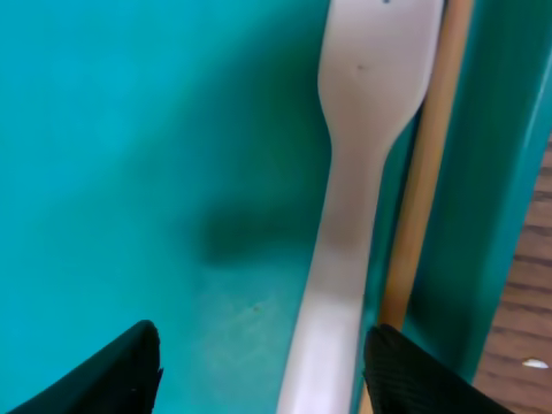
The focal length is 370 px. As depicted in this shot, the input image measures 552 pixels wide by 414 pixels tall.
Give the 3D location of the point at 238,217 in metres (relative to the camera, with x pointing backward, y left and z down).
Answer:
(-0.109, 0.011, 0.003)

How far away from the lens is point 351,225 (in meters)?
0.09

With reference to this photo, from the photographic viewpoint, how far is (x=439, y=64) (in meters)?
0.08

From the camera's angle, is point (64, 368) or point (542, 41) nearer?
point (542, 41)

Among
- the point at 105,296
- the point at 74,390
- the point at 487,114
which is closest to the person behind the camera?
the point at 74,390

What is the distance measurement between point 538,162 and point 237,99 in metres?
0.07

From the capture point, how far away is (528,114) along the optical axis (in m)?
0.07

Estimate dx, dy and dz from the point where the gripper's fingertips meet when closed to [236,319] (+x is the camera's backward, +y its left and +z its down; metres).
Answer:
(-0.022, 0.009, 0.001)

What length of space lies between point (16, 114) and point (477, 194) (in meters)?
0.14

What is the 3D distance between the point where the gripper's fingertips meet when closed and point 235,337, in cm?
2.7

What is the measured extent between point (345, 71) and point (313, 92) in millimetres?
12

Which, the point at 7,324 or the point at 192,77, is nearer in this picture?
the point at 192,77

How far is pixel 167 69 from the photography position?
0.334 ft

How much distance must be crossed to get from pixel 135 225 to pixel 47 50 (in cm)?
5.9

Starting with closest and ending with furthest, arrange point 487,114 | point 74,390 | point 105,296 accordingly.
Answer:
point 74,390, point 487,114, point 105,296

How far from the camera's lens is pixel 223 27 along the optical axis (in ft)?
0.31

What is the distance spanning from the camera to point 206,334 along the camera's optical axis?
122 mm

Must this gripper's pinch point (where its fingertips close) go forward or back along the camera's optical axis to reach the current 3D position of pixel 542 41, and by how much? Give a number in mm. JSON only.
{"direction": "back", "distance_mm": 24}

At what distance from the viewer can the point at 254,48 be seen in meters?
0.10

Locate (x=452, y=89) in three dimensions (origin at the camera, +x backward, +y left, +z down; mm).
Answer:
(-84, -39, -26)

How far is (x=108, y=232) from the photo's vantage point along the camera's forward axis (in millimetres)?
120

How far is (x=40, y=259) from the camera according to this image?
0.13 m

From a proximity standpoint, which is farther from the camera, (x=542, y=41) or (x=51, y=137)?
(x=51, y=137)

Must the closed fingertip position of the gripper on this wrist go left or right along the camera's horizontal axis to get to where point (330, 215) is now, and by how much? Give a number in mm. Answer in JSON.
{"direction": "right", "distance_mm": 18}

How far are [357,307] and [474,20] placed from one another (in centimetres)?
7.2

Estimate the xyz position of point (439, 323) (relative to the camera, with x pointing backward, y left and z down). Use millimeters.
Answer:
(-94, -41, 29)

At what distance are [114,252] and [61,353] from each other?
0.173 feet
